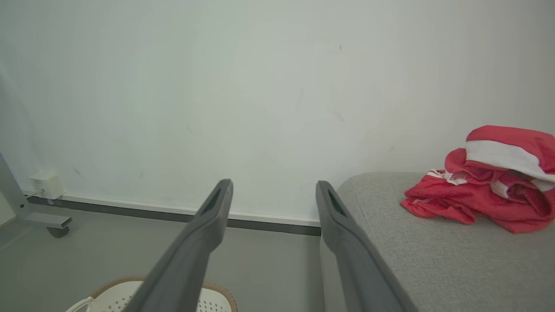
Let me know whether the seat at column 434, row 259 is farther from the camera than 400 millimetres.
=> no
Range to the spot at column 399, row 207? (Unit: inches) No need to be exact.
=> Roughly 14 inches.
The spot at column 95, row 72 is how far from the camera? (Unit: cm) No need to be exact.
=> Depth: 58 centimetres.
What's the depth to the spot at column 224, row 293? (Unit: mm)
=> Depth: 417 millimetres.
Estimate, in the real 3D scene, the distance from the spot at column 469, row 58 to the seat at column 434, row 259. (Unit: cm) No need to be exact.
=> Around 50 centimetres, point to point.
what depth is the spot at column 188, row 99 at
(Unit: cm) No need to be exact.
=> 59 centimetres from the camera.
